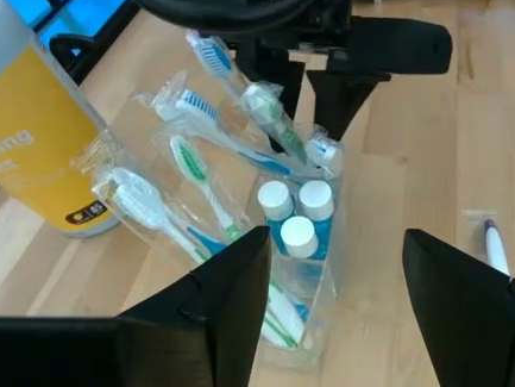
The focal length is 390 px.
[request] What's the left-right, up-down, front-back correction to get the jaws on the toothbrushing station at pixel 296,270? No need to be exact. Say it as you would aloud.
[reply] One centimetre to the left, nine centimetres down, twelve centimetres forward.
